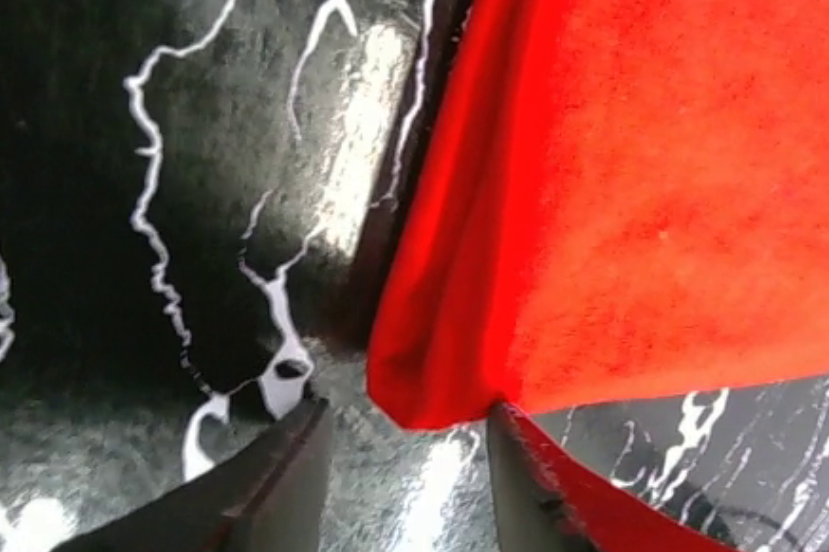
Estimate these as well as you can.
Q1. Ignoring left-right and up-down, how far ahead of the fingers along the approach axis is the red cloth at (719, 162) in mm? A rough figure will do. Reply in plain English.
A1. The forward offset of the red cloth at (719, 162) from the gripper's fingertips along the tool axis is 50 mm.

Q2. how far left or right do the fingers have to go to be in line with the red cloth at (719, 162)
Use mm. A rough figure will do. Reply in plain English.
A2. Taken left-right from the claw, the red cloth at (719, 162) is located 68 mm to the right.

